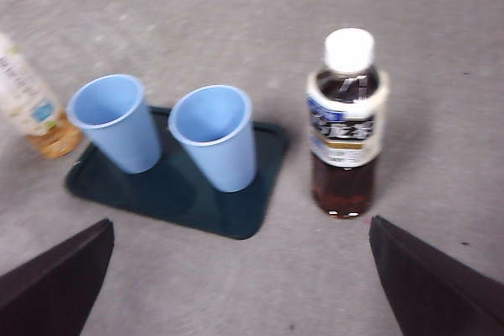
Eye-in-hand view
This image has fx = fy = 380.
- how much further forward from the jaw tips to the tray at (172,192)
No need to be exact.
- 0.29 metres
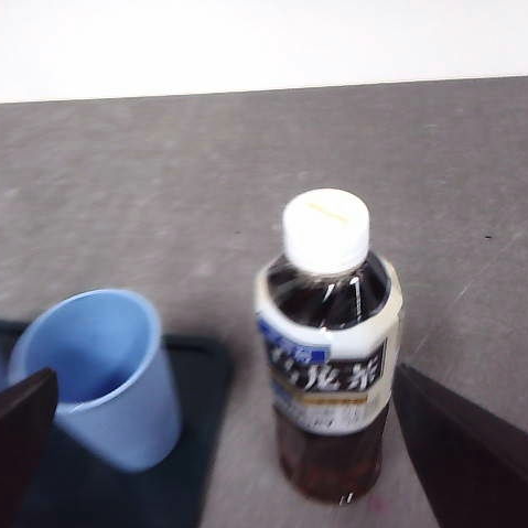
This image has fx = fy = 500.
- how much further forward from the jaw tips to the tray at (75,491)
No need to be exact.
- 0.15 metres
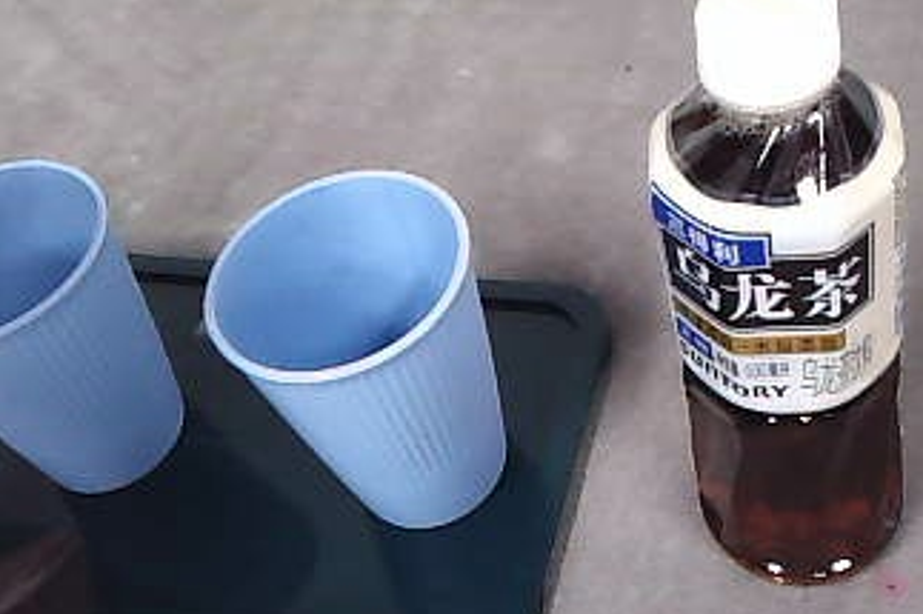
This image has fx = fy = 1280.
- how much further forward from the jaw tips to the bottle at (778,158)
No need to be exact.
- 0.16 metres
